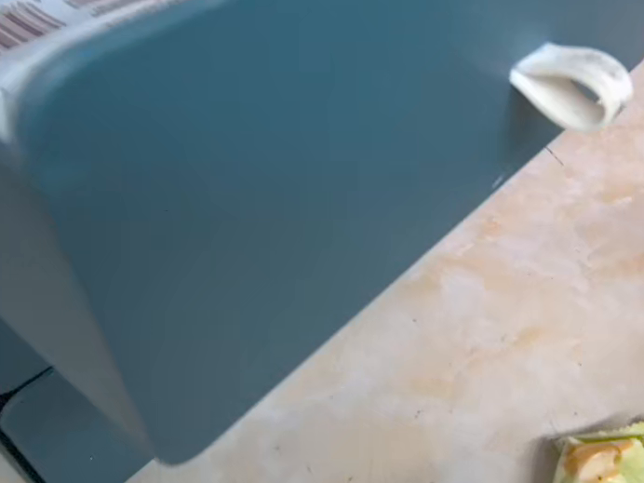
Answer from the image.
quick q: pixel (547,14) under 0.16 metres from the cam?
Yes.
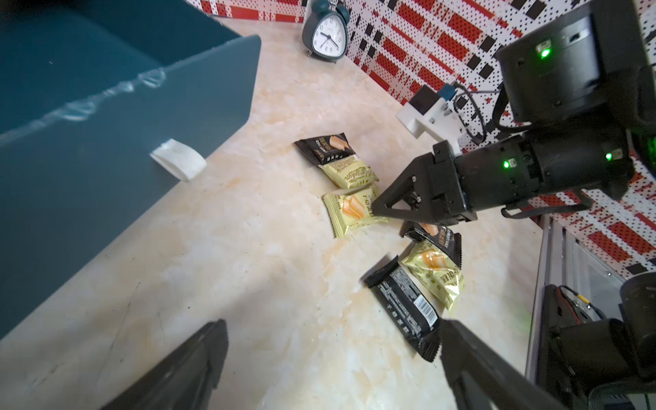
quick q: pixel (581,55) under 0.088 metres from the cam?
No.
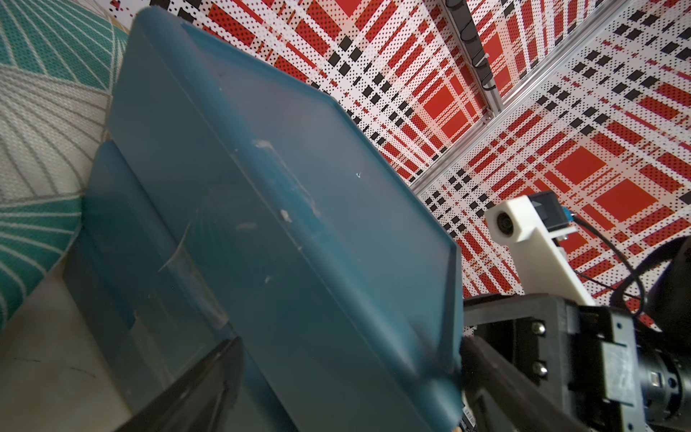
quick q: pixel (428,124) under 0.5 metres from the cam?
No.
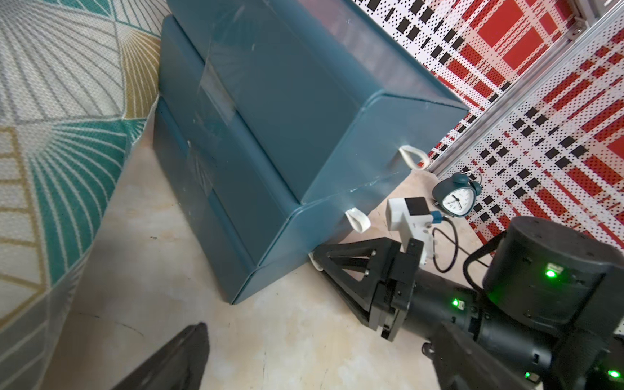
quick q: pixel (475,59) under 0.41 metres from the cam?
No.
